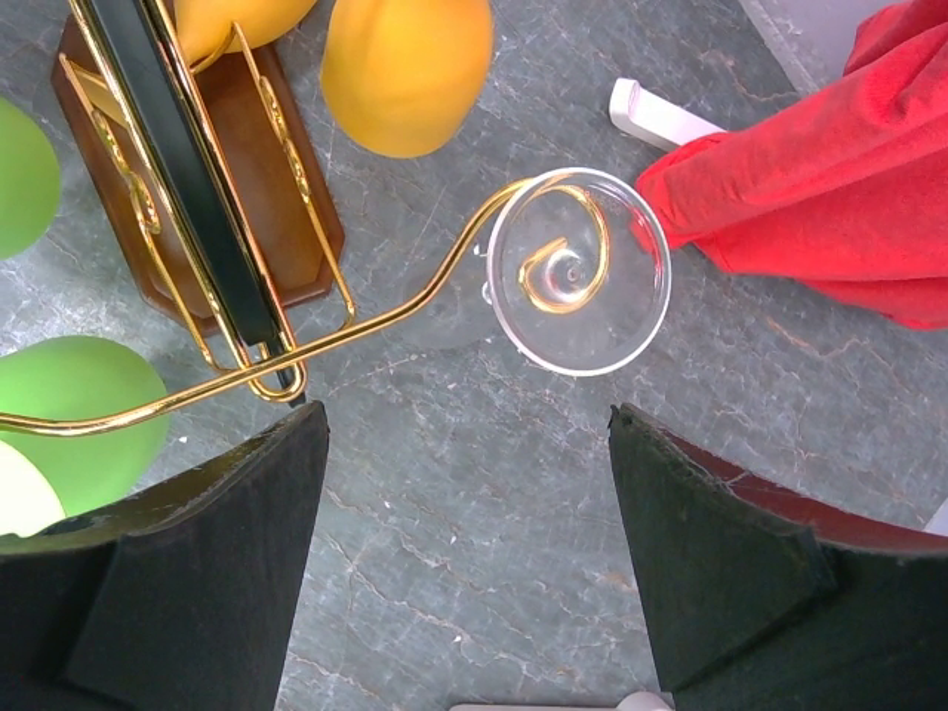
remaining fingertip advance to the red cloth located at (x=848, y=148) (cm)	16.2
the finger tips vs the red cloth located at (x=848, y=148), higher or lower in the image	lower
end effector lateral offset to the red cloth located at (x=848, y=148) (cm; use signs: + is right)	17.7
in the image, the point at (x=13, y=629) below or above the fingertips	below
